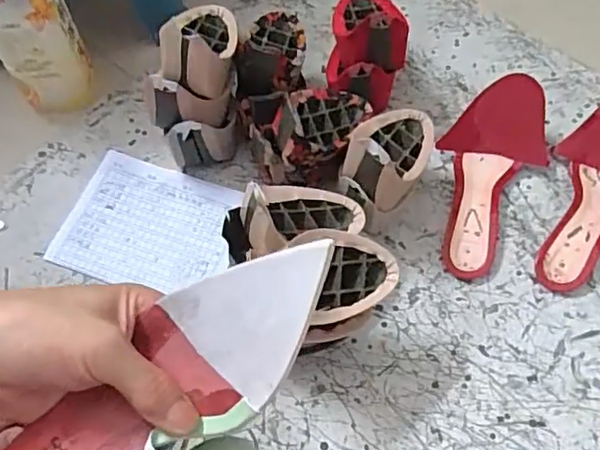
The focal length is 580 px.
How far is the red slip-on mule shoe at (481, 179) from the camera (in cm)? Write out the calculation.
Edge pixels: (479, 92), (487, 275)
Actual size across the view ≈ 19.8 cm
Size in pixels = sqrt((487 - 479)^2 + (275 - 92)^2) = 183 px
Depth = focal length * actual size / size in pixels = 580 * 19.8 / 183 = 62.8 cm
